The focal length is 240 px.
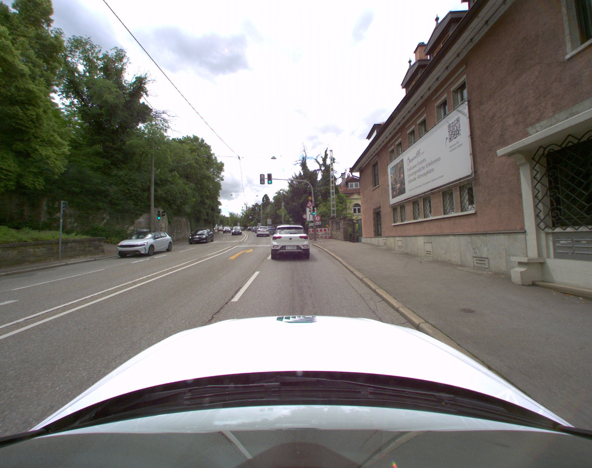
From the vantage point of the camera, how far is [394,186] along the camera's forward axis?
39.1ft

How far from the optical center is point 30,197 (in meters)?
18.0

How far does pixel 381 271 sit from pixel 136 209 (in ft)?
73.4

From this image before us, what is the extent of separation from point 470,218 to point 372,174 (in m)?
9.07

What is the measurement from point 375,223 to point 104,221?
2187 centimetres

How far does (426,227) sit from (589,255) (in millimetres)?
5095

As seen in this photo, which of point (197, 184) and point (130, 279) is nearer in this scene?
point (130, 279)

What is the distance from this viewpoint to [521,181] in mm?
5186

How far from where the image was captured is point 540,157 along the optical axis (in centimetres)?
491

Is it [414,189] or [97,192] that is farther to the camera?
[97,192]

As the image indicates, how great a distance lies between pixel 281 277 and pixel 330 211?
2328 centimetres

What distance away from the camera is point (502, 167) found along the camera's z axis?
5698 mm

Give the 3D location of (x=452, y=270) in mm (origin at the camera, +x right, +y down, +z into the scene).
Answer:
(4310, 989, 6756)

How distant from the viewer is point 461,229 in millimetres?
7247

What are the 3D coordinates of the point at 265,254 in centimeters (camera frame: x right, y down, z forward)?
(-171, 111, 1353)

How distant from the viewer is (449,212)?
7.99m

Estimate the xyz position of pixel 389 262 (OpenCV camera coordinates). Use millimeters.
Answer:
(3382, 1007, 8797)

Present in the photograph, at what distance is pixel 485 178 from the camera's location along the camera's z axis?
6.23 metres

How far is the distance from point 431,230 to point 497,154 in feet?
12.9

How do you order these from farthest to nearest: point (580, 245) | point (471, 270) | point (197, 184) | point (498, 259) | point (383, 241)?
point (197, 184)
point (383, 241)
point (471, 270)
point (498, 259)
point (580, 245)

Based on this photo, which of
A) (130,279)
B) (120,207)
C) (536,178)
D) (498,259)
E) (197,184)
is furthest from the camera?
(197,184)

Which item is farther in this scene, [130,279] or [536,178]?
[130,279]

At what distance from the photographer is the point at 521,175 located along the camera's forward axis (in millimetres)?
5173
